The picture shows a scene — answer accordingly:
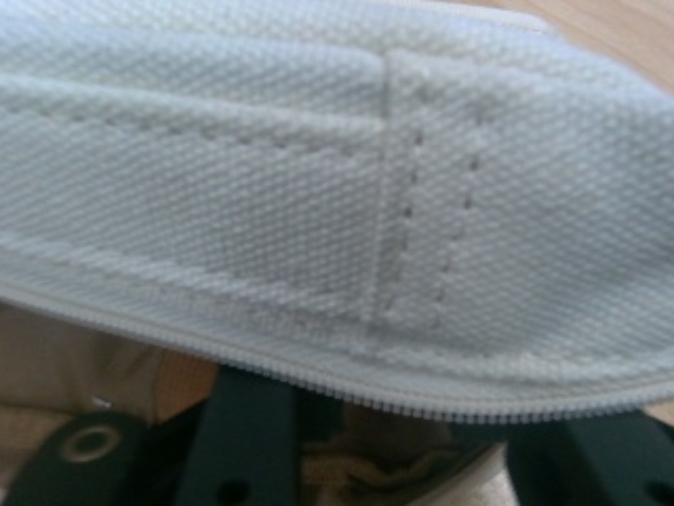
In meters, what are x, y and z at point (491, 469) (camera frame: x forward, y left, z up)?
(0.096, -0.033, -0.046)

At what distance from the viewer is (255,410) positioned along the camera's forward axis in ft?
0.211

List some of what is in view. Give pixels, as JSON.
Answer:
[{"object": "pouch", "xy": [338, 211]}]

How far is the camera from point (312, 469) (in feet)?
0.314

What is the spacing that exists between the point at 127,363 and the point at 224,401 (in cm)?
4.7

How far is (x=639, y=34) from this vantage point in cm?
16.1

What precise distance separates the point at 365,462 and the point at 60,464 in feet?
0.199

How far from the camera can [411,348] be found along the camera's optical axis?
5.0 centimetres

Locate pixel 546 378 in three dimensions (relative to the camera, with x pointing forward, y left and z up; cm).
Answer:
(4.9, -2.3, -1.3)

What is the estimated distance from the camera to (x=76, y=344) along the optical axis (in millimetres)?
103

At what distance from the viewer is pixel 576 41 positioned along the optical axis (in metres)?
0.160

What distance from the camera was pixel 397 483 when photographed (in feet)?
0.320

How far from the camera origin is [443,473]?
9.8 centimetres

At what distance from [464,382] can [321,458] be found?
0.058 meters

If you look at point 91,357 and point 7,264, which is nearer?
point 7,264

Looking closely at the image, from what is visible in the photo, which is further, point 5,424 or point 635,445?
point 5,424

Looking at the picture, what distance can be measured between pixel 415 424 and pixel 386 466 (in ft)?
0.036

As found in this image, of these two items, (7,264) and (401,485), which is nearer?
(7,264)
